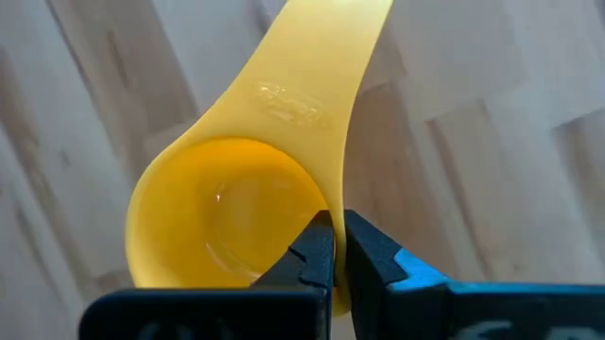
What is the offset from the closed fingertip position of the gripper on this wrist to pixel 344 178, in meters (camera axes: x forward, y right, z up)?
(0.024, 0.005, 0.015)

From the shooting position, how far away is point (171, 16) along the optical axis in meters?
0.131

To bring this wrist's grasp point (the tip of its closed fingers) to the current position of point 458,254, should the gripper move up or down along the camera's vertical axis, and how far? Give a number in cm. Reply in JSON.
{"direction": "down", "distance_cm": 1.8}

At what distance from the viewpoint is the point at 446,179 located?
0.428 ft

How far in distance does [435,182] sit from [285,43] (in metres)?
0.084

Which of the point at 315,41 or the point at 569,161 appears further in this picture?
the point at 569,161

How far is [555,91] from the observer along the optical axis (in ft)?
0.411

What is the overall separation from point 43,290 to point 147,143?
8.8cm

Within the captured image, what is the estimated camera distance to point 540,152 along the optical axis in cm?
12.8

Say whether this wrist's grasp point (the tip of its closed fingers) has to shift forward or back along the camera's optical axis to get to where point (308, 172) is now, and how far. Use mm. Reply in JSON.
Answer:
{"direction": "back", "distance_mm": 19}

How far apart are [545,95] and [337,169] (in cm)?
10.1

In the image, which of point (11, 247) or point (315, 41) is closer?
point (315, 41)

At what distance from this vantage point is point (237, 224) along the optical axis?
0.419ft

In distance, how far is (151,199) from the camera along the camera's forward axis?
0.101m

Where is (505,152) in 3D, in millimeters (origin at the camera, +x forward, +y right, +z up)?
(128, 83, 8)

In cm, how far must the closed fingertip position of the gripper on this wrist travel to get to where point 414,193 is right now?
4.3

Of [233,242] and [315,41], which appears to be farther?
[233,242]

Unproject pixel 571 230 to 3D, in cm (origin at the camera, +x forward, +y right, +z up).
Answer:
(12.9, 11.2, -2.6)

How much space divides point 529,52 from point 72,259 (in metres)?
0.222

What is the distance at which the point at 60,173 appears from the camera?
0.139 meters

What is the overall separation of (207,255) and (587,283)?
165mm

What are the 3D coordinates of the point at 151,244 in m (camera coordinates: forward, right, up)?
(0.103, -0.053, -0.025)

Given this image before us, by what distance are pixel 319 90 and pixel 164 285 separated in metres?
0.081

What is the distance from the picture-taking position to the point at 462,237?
13.2 centimetres

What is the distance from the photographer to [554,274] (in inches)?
5.16
